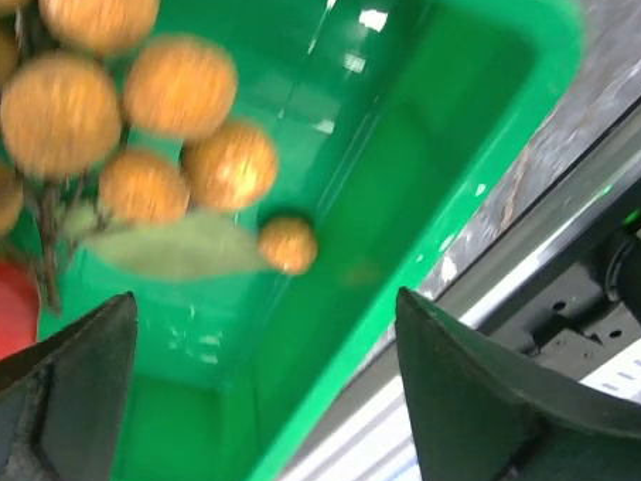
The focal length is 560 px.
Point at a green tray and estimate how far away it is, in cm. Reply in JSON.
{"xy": [402, 58], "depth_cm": 18.8}
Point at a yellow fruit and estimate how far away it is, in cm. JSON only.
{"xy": [183, 79], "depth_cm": 12.3}
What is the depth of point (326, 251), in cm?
21.9
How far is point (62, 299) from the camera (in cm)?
24.8
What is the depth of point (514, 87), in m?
0.136
